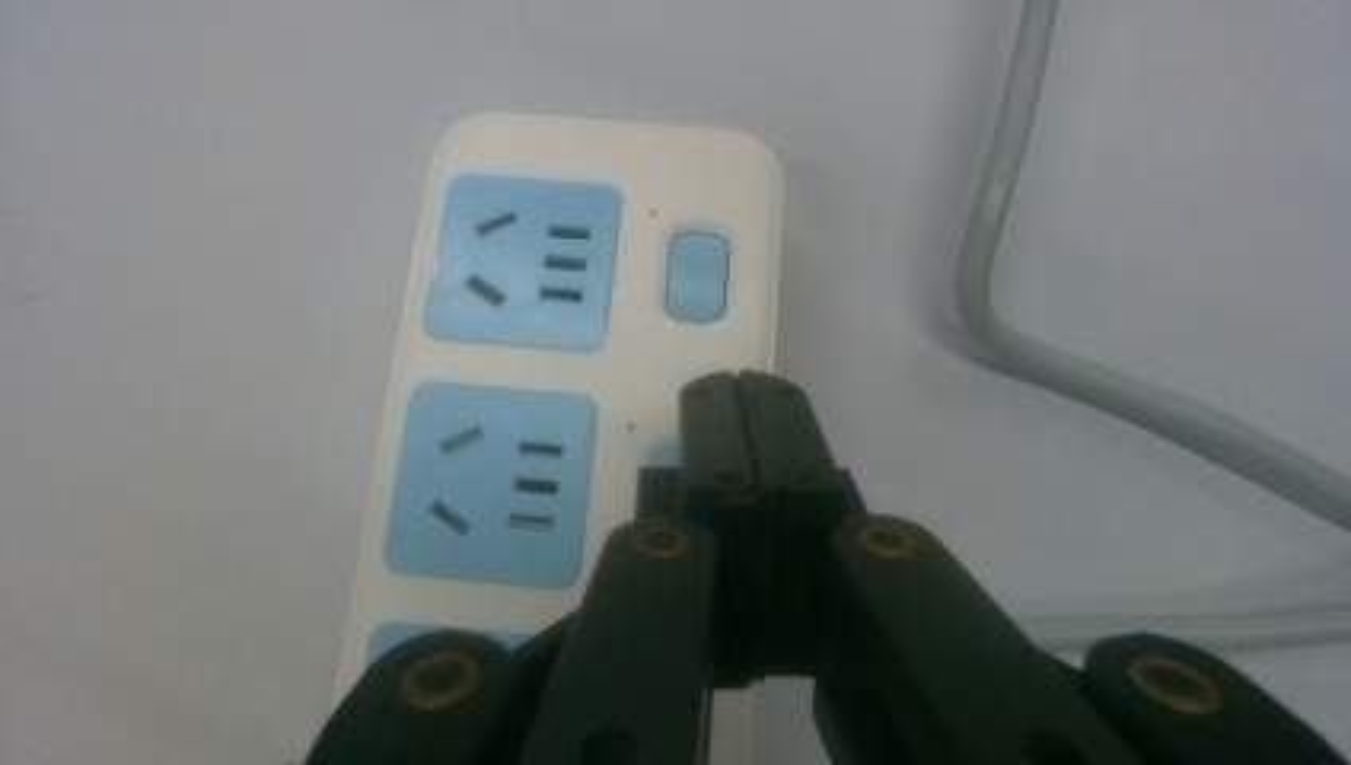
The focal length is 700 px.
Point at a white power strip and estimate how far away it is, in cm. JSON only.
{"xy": [594, 282], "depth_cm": 13.1}
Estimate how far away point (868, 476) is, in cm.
15.2
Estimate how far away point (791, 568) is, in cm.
7.9
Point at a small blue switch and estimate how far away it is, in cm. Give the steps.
Location: (696, 269)
Endpoints: (697, 231), (697, 320)
Size in the image = 320 − 231 = 89 px
Physical size ≈ 1.8 cm
Depth = focal length × physical size ÷ size in the image = 700 × 1.8 ÷ 89 = 14.2 cm
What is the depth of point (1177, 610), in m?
0.14
